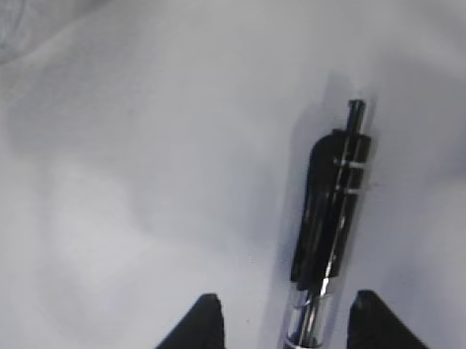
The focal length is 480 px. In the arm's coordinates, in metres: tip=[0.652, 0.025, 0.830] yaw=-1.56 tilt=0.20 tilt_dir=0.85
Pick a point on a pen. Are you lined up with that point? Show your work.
Pen: pixel (339, 156)
Going straight down, the gripper lands at: (293, 267)
Offset right in the picture ≈ 0.012 m
Offset up in the picture ≈ 0.033 m
Picture right, in the arm's axes = (cos(yaw), sin(yaw)) = (cos(-1.56), sin(-1.56)) = (0.011, -1.000)
Picture up, in the arm's axes = (-sin(yaw), cos(yaw)) = (1.000, 0.011)
Move = offset right × picture right + offset up × picture up = 0.012 × (0.011, -1.000) + 0.033 × (1.000, 0.011) = (0.033, -0.012) m
Target = tip + move = (0.652, 0.025) + (0.033, -0.012) = (0.685, 0.013) m
Distance to move = √(0.033² + (-0.012)²) = 0.035 m
Lined up (within 0.02 m)? 0.035 ≥ 0.02, so no
